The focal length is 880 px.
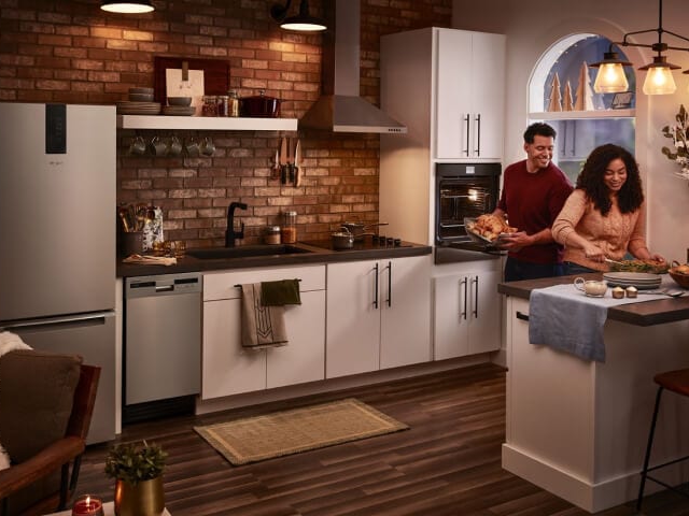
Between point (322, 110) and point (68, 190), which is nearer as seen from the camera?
point (68, 190)

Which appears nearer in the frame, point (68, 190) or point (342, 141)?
point (68, 190)

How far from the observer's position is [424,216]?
6.32m

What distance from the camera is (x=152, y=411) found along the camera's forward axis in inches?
208

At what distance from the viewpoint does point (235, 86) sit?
598 centimetres

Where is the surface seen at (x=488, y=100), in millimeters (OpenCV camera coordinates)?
(1056, -1159, 6446)

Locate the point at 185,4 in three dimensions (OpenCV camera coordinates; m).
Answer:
(-1.04, -1.66, 5.73)

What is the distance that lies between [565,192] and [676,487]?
2243 mm

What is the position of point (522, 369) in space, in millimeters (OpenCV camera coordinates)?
(900, 563, 4432)

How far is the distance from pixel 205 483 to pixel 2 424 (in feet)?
4.08

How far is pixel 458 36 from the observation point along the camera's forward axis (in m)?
6.26

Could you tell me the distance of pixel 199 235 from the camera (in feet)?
19.4

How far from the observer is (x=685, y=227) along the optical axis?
531cm

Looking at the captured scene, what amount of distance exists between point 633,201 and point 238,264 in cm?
250

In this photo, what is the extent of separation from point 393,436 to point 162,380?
140 centimetres

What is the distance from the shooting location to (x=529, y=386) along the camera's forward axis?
4405 millimetres

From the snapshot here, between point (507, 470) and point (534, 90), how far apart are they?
2.98 metres

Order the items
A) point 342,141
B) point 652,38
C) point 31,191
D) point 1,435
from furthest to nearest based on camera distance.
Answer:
point 342,141 > point 652,38 > point 31,191 > point 1,435

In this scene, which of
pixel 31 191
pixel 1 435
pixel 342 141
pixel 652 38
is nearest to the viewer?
pixel 1 435

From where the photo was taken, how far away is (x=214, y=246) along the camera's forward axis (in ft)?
19.5

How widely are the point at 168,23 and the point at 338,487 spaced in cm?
319

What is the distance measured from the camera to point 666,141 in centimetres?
537

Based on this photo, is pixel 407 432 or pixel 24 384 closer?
pixel 24 384
